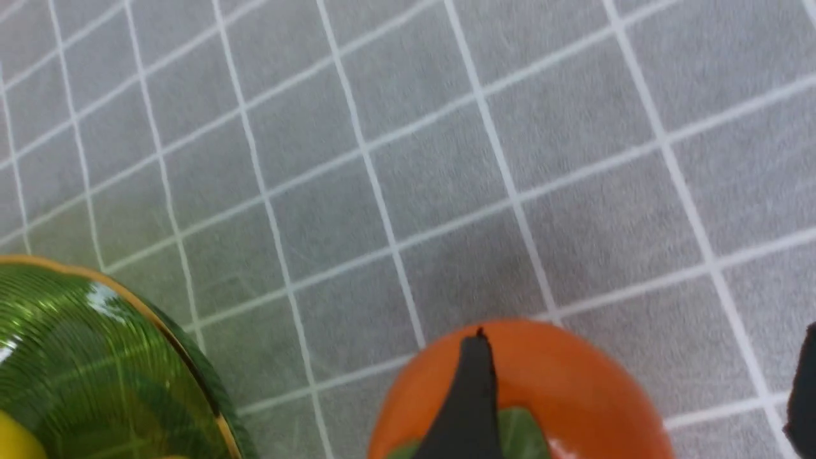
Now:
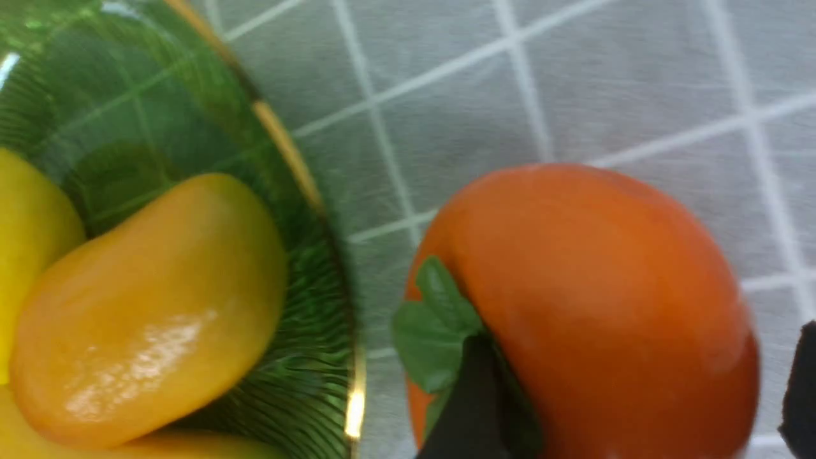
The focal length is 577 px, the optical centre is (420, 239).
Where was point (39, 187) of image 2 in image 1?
[19, 438]
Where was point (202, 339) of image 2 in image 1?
out of view
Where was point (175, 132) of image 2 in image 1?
[145, 393]
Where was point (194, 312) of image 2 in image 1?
out of view
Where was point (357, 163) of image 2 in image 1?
[296, 434]
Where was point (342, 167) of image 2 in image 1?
[283, 437]
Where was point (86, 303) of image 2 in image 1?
out of view
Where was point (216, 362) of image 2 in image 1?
out of view
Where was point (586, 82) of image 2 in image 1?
hidden
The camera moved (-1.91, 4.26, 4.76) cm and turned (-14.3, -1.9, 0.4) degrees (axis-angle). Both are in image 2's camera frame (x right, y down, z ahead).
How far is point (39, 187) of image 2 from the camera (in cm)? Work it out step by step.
Match in image 1: (19, 438)
Lens distortion: small
With the camera's turn undone = (19, 438) rotated by (14.3, 1.9, -0.4) degrees = (67, 287)
Disparity in y = 287 - 187 = 100 px
Pixels from centre = 287 - 239 = 48 px
Depth = (focal length * move down - pixels from centre * move ahead) / disparity = (577 * 4.26 - 48 * 4.76) / 100 = (2458.02 - 228.48) / 100 = 2229.54 / 100 = 22.3 cm
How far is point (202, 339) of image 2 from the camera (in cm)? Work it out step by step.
Match in image 1: out of view, so can't triangulate
Estimated depth ~ 16.9 cm
